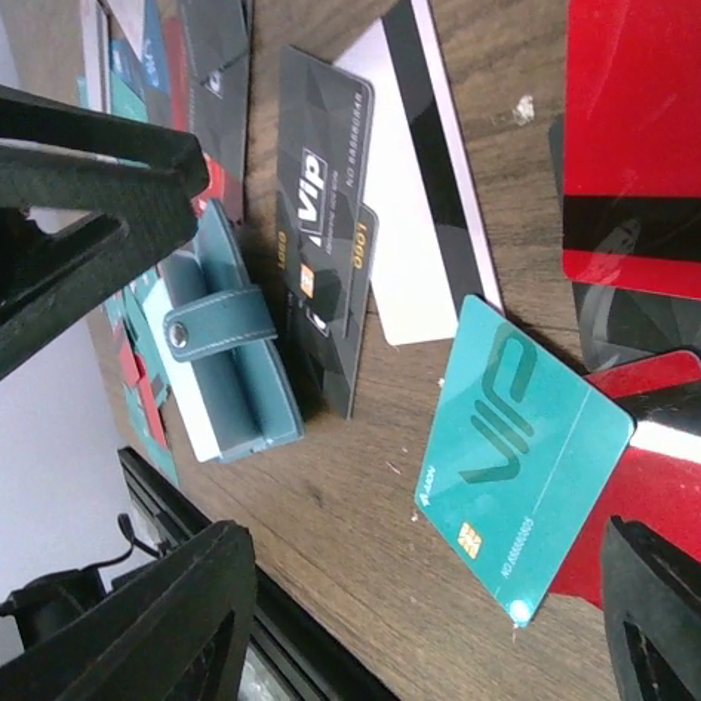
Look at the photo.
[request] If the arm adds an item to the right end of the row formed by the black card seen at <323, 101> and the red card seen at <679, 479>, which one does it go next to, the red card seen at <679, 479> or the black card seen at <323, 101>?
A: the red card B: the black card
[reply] A: the red card
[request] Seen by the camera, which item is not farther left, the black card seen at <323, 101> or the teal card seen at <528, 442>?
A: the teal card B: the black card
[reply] A: the teal card
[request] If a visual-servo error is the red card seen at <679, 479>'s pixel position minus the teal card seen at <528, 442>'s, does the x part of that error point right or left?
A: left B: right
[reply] B: right
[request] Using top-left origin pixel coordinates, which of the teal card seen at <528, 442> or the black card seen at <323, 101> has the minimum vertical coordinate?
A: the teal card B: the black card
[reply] B: the black card
